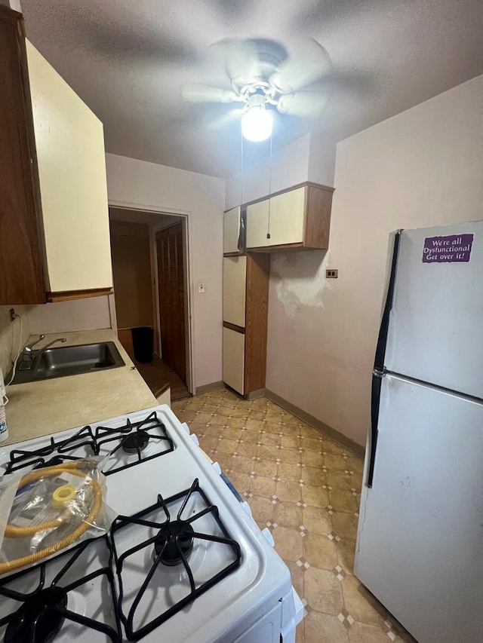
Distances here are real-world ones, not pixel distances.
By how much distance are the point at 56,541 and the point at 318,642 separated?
3.94ft

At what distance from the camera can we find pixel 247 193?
243 centimetres

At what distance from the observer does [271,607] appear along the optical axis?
1.52 ft

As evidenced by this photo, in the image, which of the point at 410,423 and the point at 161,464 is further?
the point at 410,423

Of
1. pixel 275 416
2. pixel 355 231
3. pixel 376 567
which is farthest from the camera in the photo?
pixel 275 416

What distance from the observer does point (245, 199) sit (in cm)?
247

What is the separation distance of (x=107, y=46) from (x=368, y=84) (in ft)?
4.05

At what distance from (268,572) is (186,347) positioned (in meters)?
2.62

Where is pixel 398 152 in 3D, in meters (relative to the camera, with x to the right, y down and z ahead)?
(0.98, -1.05, 1.61)

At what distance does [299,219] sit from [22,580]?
2.08 m

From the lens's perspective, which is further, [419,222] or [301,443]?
[301,443]

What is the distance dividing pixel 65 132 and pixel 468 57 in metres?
1.69

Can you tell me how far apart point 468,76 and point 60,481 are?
2.30 meters

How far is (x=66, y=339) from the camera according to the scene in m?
1.98

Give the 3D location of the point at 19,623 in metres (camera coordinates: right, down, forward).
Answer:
(-0.34, 0.46, 0.40)

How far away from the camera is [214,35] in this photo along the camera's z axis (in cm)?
103

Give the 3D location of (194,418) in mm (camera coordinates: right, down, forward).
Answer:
(-459, 946, 2520)

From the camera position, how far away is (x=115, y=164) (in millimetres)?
2195

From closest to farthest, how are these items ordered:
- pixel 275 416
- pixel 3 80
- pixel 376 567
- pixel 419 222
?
pixel 3 80
pixel 376 567
pixel 419 222
pixel 275 416

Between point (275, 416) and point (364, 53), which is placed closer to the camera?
point (364, 53)

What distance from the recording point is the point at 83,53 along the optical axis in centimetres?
115

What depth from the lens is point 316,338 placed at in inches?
89.4

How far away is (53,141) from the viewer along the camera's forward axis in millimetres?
800
